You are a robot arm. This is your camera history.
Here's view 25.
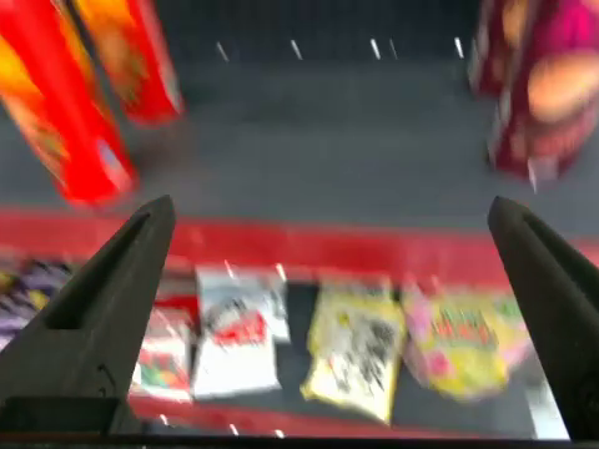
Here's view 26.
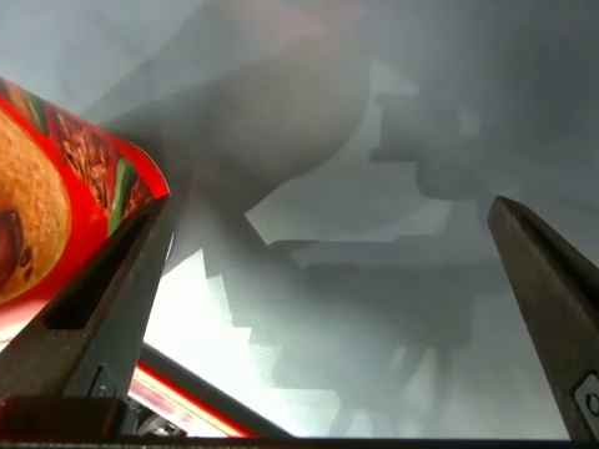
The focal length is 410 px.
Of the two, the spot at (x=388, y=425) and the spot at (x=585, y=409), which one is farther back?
The spot at (x=388, y=425)

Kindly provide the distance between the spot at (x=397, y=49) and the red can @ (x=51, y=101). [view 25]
403 millimeters

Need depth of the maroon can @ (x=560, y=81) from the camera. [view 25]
279 millimeters

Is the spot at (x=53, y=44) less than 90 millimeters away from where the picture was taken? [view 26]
No

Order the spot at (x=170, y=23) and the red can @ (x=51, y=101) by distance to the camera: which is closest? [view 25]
The red can @ (x=51, y=101)

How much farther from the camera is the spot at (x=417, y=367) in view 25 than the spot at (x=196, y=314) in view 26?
486 millimeters

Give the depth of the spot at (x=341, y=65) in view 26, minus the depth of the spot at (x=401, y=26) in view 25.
-336 millimeters

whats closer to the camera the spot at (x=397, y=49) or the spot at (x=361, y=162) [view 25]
The spot at (x=361, y=162)

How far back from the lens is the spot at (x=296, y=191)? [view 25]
350 millimeters

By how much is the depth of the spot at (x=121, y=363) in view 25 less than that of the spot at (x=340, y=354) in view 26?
67 millimeters

